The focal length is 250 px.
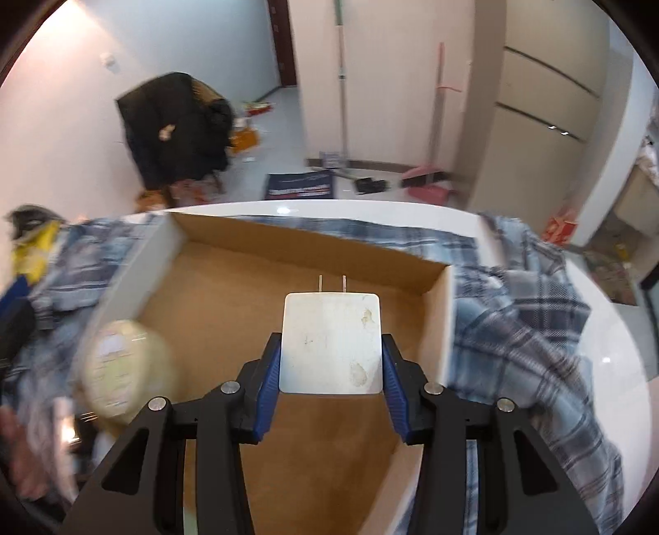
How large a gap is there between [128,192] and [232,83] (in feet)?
6.026

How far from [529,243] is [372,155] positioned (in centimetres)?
143.7

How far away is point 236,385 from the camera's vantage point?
7.7cm

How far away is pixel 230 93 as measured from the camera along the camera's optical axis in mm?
2216

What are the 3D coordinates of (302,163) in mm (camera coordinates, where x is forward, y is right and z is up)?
(1639, -183, 772)

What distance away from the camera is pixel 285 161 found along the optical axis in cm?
167.7

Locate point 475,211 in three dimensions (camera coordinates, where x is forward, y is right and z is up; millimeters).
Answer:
(1064, 717, 309)

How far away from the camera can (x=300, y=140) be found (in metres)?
1.882

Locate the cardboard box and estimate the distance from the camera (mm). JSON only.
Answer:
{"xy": [288, 264], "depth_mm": 194}

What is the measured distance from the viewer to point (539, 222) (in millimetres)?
968

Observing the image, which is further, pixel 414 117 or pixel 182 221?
pixel 414 117

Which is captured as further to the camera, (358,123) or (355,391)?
(358,123)

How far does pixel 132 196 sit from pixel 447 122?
7.138 feet

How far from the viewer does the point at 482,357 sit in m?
0.134

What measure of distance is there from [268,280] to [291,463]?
0.132 meters

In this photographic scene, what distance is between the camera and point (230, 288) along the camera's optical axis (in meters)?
0.190

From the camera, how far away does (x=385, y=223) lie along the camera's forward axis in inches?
9.19
